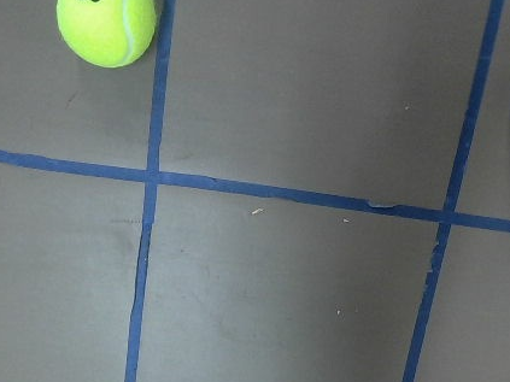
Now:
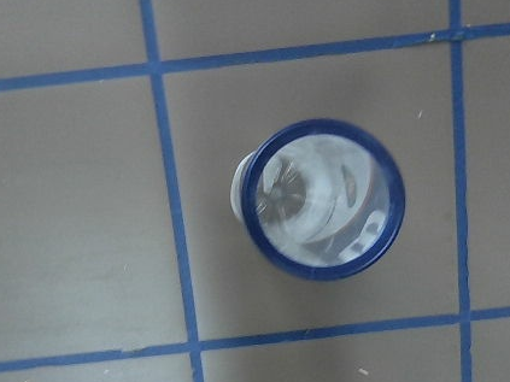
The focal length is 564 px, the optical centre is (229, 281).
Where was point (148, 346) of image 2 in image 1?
[398, 205]
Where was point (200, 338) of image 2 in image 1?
[456, 210]
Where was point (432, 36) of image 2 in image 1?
out of view
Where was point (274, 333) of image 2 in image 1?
out of view
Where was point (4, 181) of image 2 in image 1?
out of view
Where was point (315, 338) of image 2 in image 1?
out of view
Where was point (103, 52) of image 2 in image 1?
out of view
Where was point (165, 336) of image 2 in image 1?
[420, 199]
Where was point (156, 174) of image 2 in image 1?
[475, 13]
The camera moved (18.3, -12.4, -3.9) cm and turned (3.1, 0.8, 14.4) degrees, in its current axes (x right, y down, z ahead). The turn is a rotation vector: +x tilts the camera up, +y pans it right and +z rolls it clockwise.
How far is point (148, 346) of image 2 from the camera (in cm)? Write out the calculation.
Match in image 1: (398, 205)
Lens distortion: small
Without the rotation = (398, 205) rotated by (-3.1, -0.8, -14.4) degrees = (368, 198)
Parallax in x = 368 - 148 = 220 px
Pixels from centre = 368 - 229 = 139 px
Depth = (focal length · move right - pixels from centre · move ahead) / parallax = (564 · 18.3 - 139 · (-3.9)) / 220 = (10321.2 - (-542.1)) / 220 = 10863.3 / 220 = 49.4 cm
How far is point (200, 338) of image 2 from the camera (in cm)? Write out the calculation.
Match in image 1: (456, 210)
Lens distortion: small
Without the rotation = (456, 210) rotated by (-3.1, -0.8, -14.4) degrees = (425, 188)
Parallax in x = 425 - 200 = 225 px
Pixels from centre = 425 - 229 = 196 px
Depth = (focal length · move right - pixels from centre · move ahead) / parallax = (564 · 18.3 - 196 · (-3.9)) / 225 = (10321.2 - (-764.4)) / 225 = 11085.6 / 225 = 49.3 cm
